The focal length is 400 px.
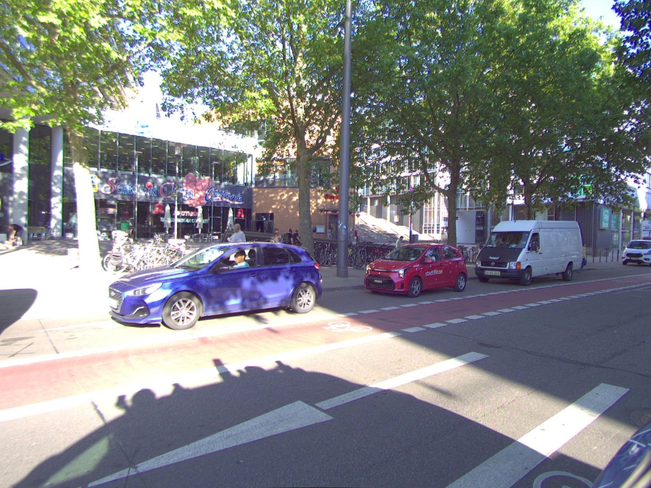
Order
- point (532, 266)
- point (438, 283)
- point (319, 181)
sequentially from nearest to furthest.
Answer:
point (438, 283)
point (532, 266)
point (319, 181)

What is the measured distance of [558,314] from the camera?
862cm

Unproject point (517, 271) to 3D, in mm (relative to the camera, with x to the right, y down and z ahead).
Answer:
(7005, 945, 14897)

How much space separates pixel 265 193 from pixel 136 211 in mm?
13532

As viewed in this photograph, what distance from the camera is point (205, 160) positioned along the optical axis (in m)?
50.3

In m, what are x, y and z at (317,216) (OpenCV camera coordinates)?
(-0.95, -2.96, 44.69)

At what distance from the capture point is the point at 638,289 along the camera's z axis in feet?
45.0

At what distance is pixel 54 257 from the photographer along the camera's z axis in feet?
64.6

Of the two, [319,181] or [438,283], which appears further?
[319,181]

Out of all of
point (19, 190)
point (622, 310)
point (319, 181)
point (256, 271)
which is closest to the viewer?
point (256, 271)

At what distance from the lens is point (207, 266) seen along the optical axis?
7157mm

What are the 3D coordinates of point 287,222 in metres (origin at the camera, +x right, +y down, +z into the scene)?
(-4.22, -2.33, 44.66)

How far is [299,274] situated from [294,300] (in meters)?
0.52

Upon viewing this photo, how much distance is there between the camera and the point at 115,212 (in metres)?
37.0

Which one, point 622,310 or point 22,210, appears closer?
point 622,310

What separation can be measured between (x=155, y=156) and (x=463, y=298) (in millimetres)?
47605

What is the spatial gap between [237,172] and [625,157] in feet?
120

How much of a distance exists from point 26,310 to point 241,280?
4284 millimetres

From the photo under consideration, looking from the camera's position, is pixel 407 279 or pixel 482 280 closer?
pixel 407 279

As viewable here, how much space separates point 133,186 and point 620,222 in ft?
214

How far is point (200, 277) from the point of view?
6.99 metres

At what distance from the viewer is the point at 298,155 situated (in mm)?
18317

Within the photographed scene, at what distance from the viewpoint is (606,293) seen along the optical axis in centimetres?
1243
